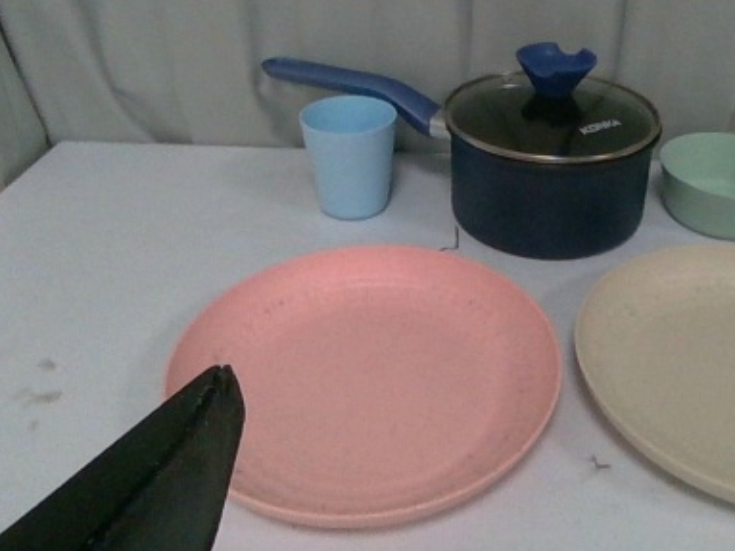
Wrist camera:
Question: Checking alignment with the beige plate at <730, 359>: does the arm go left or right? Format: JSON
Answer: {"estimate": "right"}

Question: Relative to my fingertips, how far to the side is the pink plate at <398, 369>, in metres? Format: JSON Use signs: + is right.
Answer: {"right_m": -0.051}

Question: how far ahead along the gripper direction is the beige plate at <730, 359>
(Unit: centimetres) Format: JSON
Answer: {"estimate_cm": 29.2}

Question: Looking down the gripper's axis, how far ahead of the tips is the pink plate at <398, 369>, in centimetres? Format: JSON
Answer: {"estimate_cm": 28.1}

